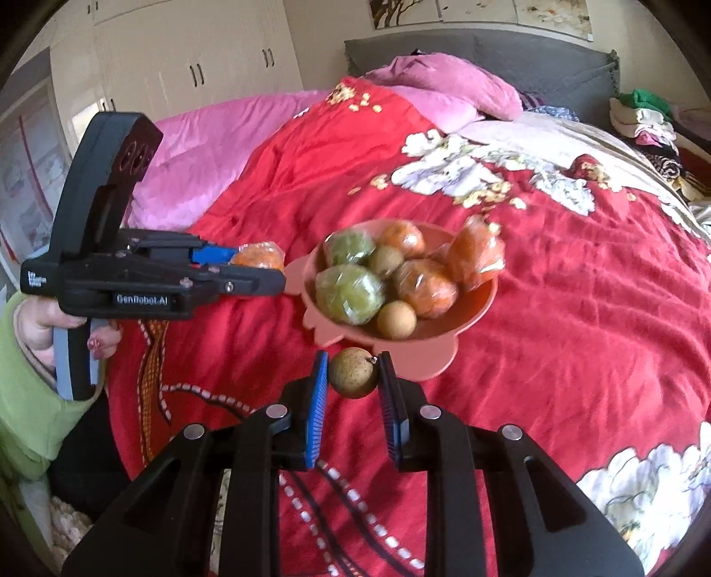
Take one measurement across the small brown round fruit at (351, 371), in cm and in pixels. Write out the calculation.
Physical span ~ 2.2 cm
Edges: (350, 347), (354, 398)
Span in the image = sqrt((354 - 350)**2 + (398 - 347)**2) = 51 px
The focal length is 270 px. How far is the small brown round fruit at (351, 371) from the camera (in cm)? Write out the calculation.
Depth = focal length * physical span / span in the image = 270 * 2.2 / 51 = 11.6 cm
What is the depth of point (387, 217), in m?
0.280
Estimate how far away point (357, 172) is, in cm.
39.4
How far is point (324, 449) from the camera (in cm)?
13.4
